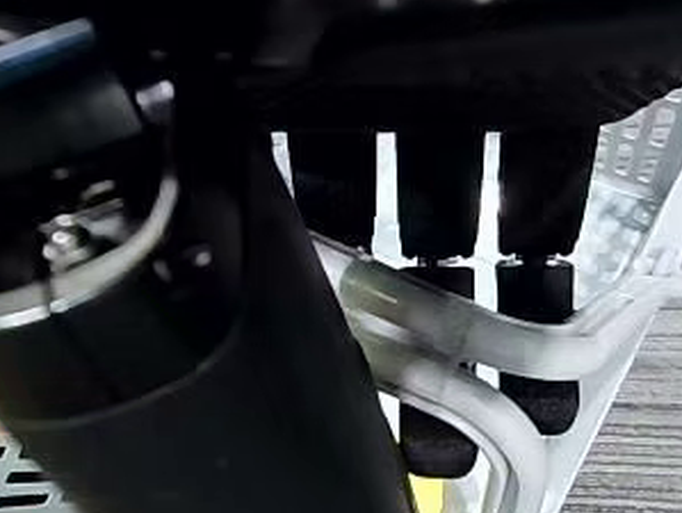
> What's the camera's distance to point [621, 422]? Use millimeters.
570 millimeters
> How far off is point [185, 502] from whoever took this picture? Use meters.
0.066 meters
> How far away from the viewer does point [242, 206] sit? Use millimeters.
59 millimeters
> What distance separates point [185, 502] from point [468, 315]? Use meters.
0.051 meters
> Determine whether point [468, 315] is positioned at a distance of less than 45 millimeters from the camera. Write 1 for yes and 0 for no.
0
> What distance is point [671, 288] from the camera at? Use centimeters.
14.5 centimeters
